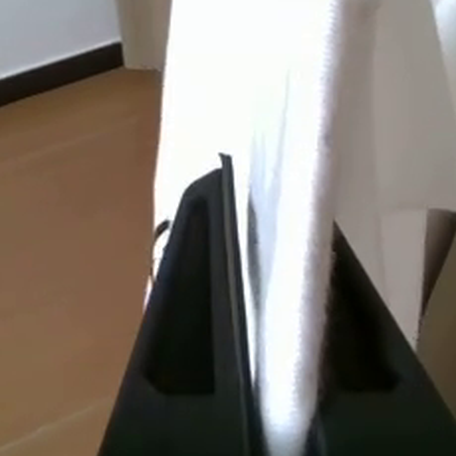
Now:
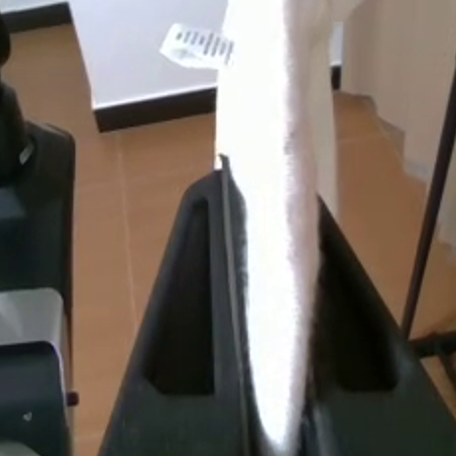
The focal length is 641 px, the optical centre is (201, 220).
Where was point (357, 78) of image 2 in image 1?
[138, 54]
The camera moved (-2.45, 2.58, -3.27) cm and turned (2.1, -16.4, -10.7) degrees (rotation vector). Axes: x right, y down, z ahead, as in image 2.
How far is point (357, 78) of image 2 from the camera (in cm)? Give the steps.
Same point in image 1: (138, 54)
Lens distortion: small
With the camera's turn undone = (138, 54) rotated by (-2.1, 16.4, 10.7) degrees = (352, 84)
Shift in y = 84 − 78 = 6 px, too small to triangulate
Depth by eye ≈ 196.8 cm
